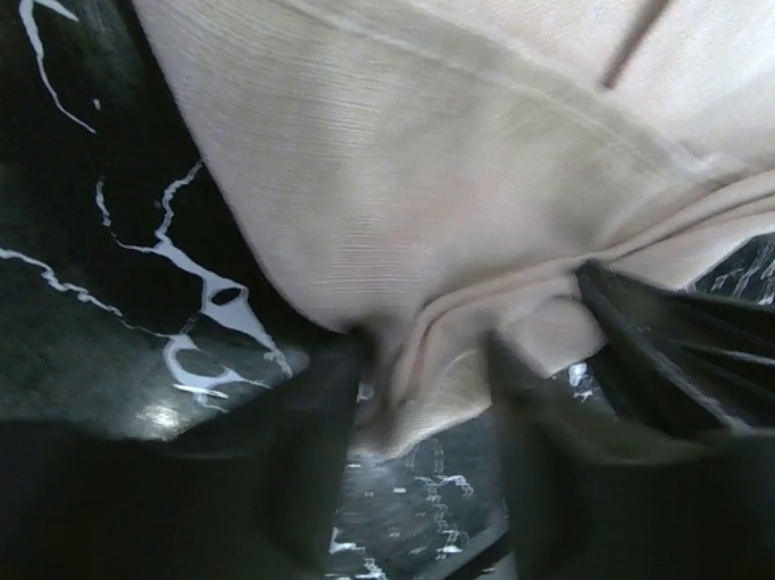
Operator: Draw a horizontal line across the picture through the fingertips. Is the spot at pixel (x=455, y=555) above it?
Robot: No.
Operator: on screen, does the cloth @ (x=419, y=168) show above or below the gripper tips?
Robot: Above.
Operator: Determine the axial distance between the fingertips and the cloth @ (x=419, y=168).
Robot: 0.9 inches.
